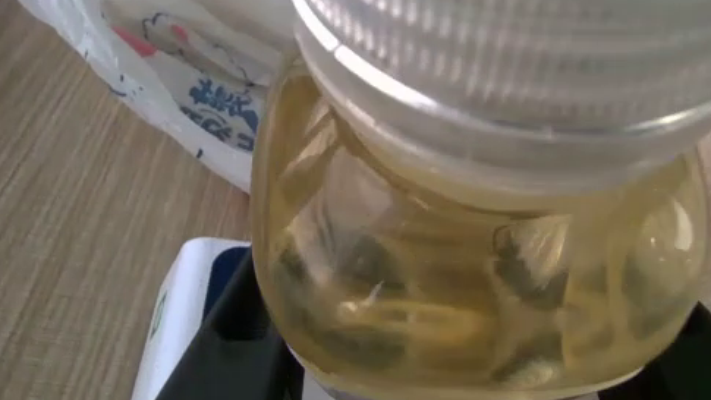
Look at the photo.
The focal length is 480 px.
the spot at pixel [173, 150] vs the scanner seen at [170, 340], which is further away Answer: The spot at pixel [173, 150].
how far away is the spot at pixel [9, 211] from the camera in this shot Answer: 22.2 centimetres.
Say how far the spot at pixel [94, 91] is from the scanner seen at [170, 340]. Answer: 17.5 centimetres.
Quick one: depth of the spot at pixel [94, 91]? Answer: 27.6 centimetres.
How far from the camera would you say the spot at pixel [145, 279] is? Answer: 22.8 centimetres.
Say how far the spot at pixel [9, 211] is from the spot at pixel [62, 298]. Answer: 4.8 centimetres.
